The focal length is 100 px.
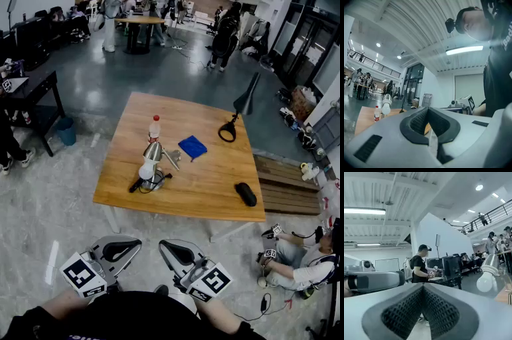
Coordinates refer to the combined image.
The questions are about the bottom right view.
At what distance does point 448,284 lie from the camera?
5.533ft

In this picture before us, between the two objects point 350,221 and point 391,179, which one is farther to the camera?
point 350,221

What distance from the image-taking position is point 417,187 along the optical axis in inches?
61.46

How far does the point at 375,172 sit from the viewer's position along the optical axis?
1.115 m

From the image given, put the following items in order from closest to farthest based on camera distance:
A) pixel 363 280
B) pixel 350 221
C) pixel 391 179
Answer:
pixel 363 280 < pixel 391 179 < pixel 350 221

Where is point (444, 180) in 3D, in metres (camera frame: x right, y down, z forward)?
(0.339, -1.470, 1.515)

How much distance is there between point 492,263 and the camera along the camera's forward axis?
277mm

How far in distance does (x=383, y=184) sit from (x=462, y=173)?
61.29 inches

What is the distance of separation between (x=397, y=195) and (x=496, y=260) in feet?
7.503

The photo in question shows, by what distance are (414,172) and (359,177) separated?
97.3 centimetres

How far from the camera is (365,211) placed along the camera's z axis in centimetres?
171.0

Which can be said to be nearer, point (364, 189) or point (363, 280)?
point (363, 280)

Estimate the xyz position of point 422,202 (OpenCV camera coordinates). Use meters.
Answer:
(-0.151, -1.433, 2.293)

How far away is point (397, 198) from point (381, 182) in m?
0.726

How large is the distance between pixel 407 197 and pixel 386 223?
4.128 feet

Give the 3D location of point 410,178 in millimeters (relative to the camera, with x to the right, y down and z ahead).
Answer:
(-341, -1462, 1445)

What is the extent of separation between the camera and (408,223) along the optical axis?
10.704ft

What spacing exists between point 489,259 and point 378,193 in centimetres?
230.1

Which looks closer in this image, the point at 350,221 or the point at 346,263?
the point at 346,263

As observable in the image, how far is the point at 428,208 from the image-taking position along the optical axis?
231.9 centimetres

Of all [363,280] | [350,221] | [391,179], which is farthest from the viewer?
[350,221]

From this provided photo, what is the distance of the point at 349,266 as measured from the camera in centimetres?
17.2

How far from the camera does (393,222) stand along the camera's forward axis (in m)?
2.974
